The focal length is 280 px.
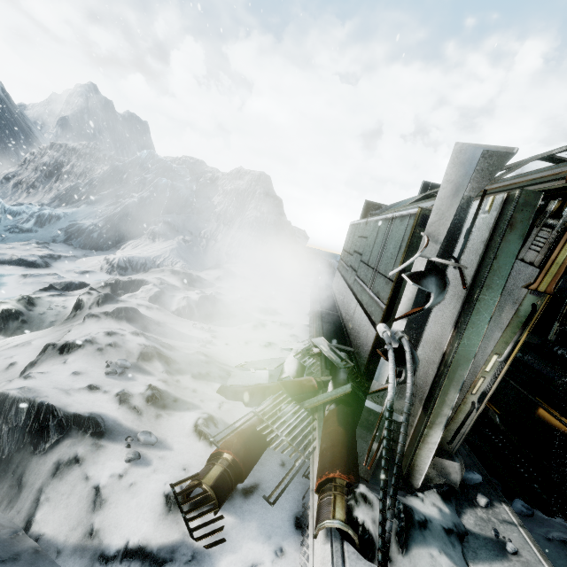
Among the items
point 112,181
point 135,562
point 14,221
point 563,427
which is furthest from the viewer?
point 112,181

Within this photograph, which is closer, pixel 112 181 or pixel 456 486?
pixel 456 486

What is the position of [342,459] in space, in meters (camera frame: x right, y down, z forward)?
(0.51, 1.54, 2.47)

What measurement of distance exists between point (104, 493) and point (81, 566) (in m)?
0.40

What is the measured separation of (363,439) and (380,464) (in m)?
0.25

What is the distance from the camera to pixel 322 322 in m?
6.82

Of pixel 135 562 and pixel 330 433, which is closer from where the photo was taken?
pixel 135 562

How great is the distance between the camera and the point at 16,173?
1766 centimetres

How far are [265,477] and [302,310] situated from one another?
18.7ft

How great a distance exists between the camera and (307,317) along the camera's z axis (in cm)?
761

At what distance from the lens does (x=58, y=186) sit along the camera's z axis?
17.6 metres

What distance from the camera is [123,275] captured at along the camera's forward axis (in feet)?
32.8

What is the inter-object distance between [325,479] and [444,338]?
1599mm

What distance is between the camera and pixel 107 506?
212 cm

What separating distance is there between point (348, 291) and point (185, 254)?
793 centimetres

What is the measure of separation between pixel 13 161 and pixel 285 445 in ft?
147

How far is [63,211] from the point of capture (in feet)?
41.9

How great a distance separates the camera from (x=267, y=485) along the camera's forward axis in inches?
99.2

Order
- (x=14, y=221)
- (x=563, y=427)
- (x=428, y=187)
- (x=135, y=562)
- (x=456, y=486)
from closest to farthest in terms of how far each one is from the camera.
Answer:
(x=135, y=562)
(x=456, y=486)
(x=563, y=427)
(x=428, y=187)
(x=14, y=221)

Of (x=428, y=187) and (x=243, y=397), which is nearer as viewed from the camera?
(x=243, y=397)

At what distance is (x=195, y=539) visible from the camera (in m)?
2.03

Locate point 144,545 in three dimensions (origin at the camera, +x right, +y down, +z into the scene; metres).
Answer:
(-0.97, 1.83, 1.98)

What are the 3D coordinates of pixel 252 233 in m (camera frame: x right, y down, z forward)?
(-1.56, -2.48, 14.02)
